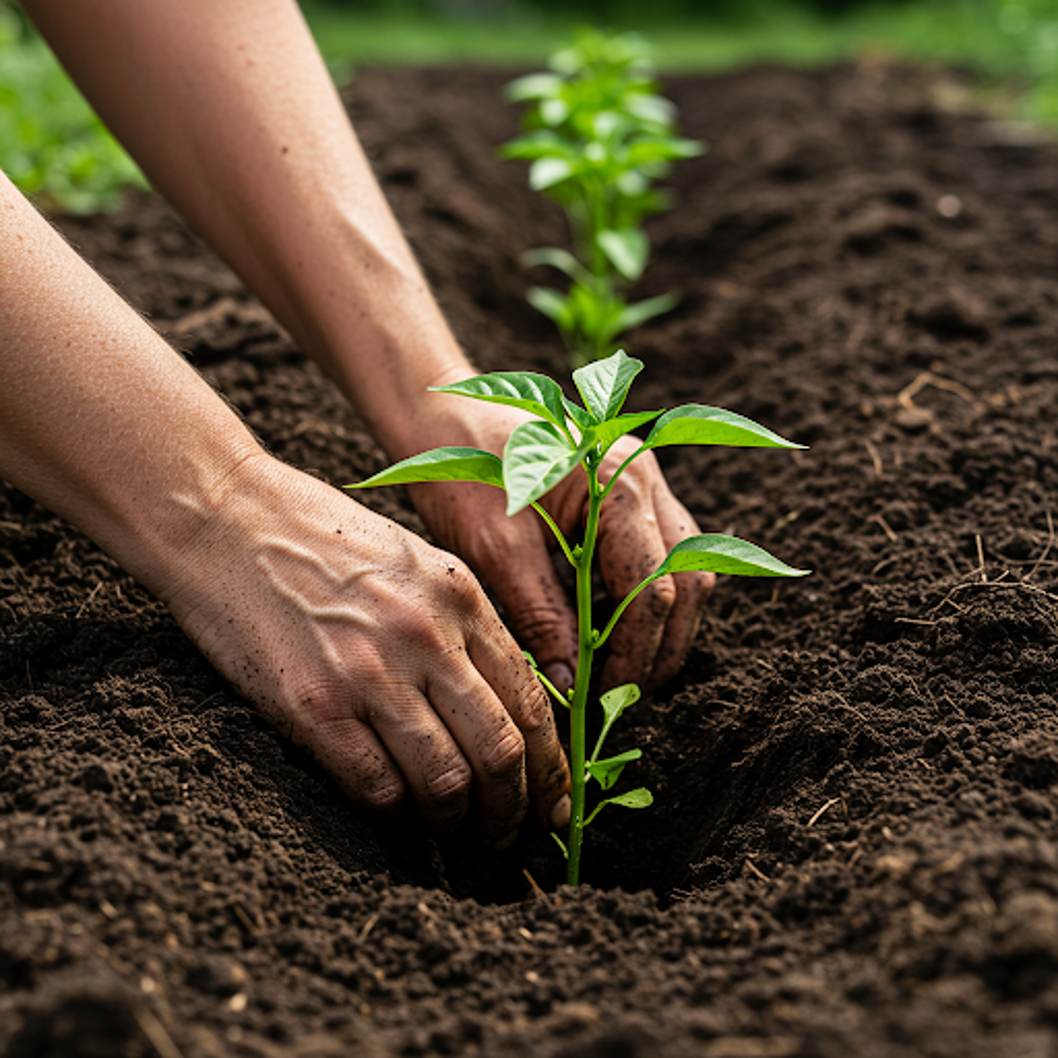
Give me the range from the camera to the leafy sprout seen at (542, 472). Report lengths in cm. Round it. 48 cm
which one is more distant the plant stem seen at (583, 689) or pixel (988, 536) pixel (988, 536)
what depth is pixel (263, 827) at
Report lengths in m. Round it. 0.54 m
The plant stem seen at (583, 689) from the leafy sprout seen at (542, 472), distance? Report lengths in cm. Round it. 11 cm
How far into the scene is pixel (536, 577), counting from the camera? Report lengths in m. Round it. 0.64 m
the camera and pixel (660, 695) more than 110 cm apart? nope
